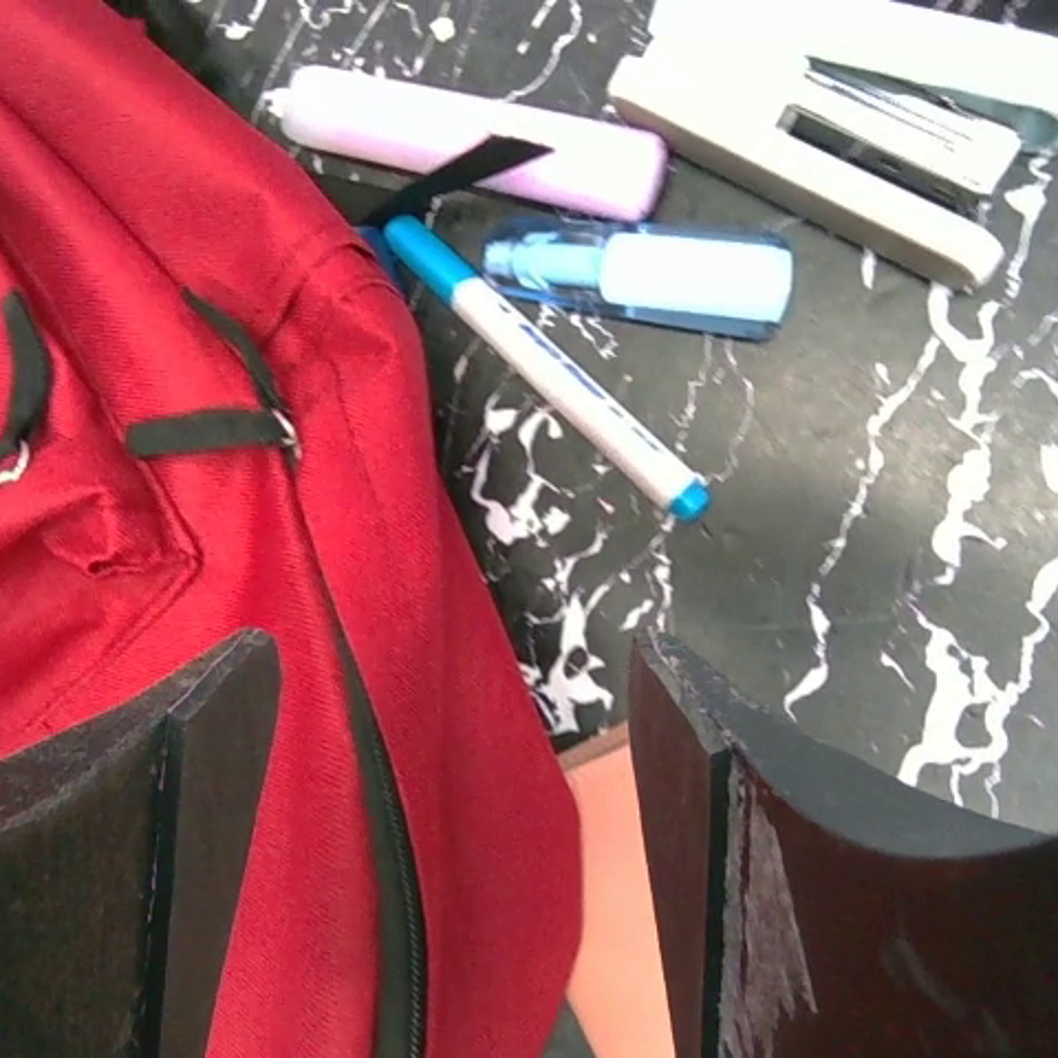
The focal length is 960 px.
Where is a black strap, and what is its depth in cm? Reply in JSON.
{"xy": [31, 369], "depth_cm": 23.5}
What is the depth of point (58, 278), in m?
0.249
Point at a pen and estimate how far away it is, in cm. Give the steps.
Position in the image: (525, 347)
Opposite edges: (389, 223), (703, 513)
Apparent size = √((703 - 389)² + (513 - 223)²) = 427 px
Actual size ≈ 12.4 cm
Distance = focal length × actual size / apparent size = 960 × 12.4 / 427 = 27.9 cm
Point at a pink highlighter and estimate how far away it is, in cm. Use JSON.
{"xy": [389, 122], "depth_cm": 27.5}
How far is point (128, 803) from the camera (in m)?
0.089
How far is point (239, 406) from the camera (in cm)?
24.2
